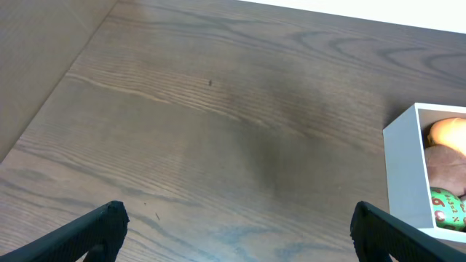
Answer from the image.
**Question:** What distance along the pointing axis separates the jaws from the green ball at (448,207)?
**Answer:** 171 mm.

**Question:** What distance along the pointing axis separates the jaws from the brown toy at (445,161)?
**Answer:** 220 mm.

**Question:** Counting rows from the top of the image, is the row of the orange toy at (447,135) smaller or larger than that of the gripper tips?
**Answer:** Smaller.

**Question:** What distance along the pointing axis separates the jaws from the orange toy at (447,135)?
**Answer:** 259 mm.

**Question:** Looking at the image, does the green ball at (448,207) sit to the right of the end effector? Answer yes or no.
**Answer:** Yes.

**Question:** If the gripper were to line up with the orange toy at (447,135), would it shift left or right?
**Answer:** Right.

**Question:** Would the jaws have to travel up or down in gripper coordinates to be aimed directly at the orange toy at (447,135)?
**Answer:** Down.

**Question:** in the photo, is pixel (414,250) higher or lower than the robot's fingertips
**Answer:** Lower.

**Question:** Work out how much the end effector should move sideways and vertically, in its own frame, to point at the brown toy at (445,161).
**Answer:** Right by 311 mm, down by 119 mm.

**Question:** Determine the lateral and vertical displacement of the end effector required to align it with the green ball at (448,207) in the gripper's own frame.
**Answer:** Right by 292 mm, down by 161 mm.

